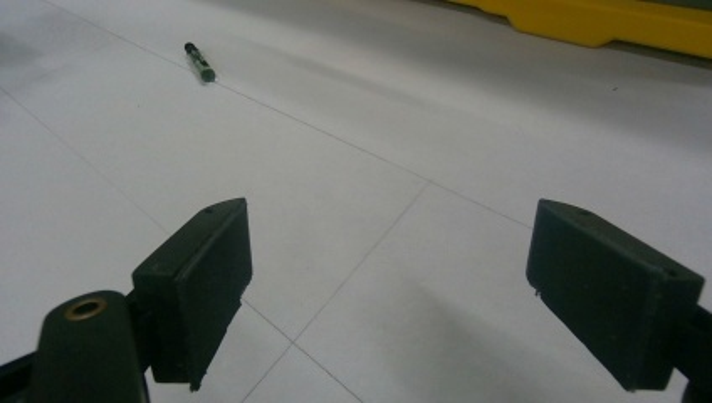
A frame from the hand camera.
The distance between the camera and pixel <405, 182> comes out to 0.177 metres.
The distance between the camera and pixel <556, 27> comes out to 0.230 metres.
The distance between the camera and pixel <363, 375> comes out to 0.126 metres.
The distance between the camera and pixel <99, 56> comes out to 0.291 metres.
